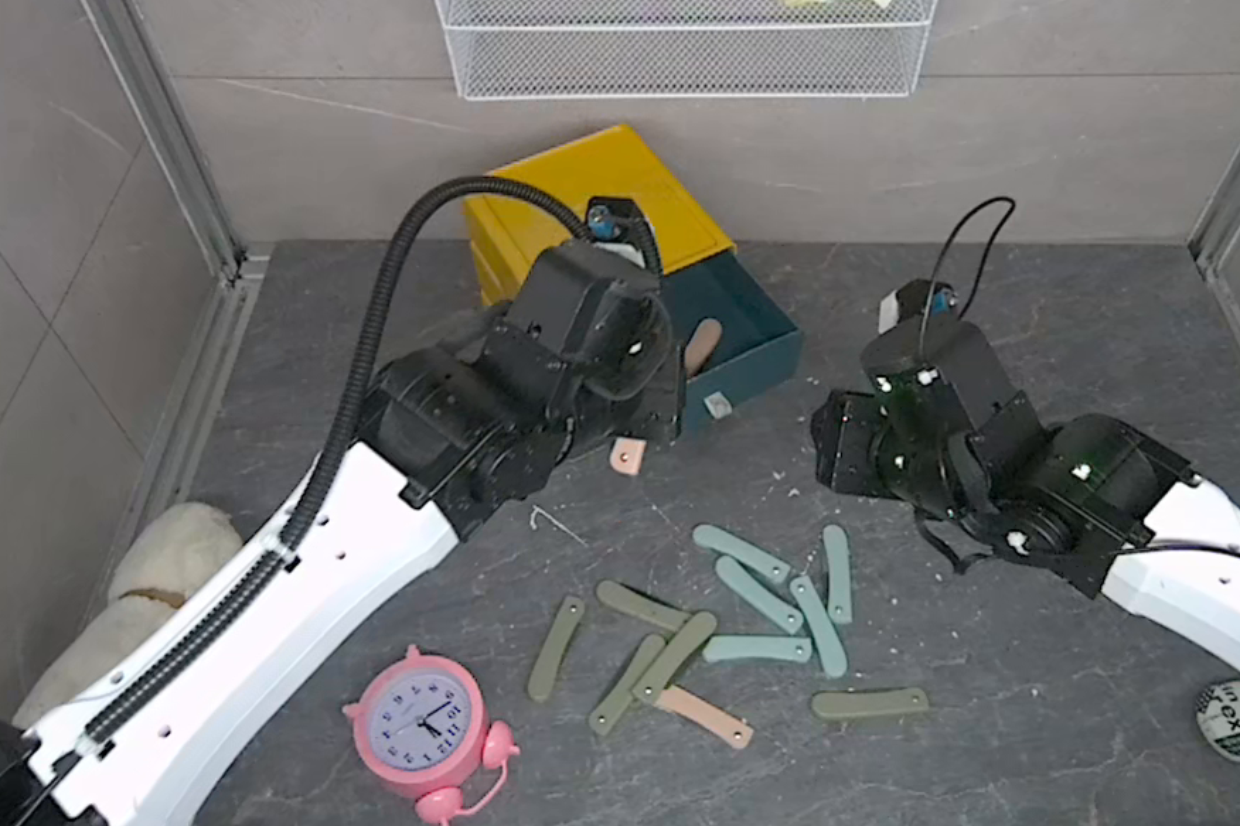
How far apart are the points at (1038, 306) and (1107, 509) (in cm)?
72.3
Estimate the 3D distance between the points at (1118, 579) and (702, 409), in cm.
41.2
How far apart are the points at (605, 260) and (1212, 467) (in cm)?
80.7
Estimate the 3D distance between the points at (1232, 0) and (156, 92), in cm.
108.8
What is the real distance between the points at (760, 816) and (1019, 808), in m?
0.21
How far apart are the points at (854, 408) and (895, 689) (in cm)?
34.6
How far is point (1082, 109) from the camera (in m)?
1.11
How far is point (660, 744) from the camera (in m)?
0.87
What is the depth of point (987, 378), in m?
0.56
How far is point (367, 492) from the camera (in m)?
0.46
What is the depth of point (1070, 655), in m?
0.92
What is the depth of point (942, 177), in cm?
119.0
